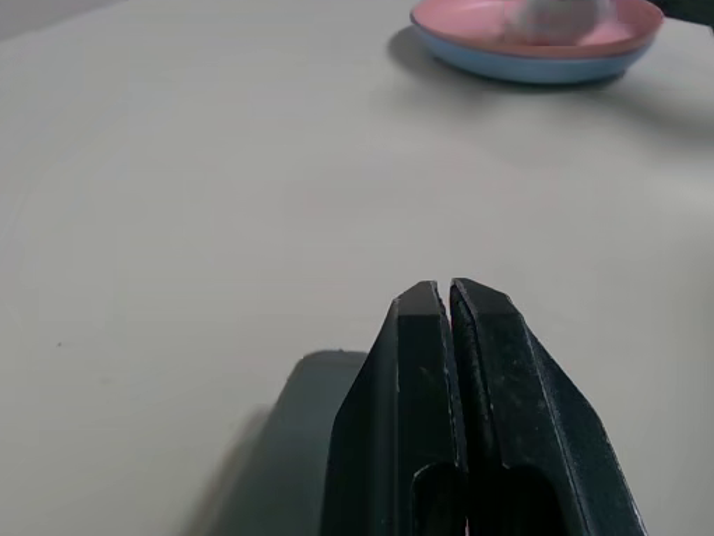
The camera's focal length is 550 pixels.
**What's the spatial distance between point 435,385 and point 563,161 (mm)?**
265

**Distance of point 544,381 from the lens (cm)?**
6.7

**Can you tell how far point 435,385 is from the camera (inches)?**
2.6

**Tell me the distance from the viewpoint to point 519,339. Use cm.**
7.3

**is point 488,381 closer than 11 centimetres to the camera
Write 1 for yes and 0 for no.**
1

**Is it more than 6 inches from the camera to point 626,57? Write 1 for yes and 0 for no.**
1

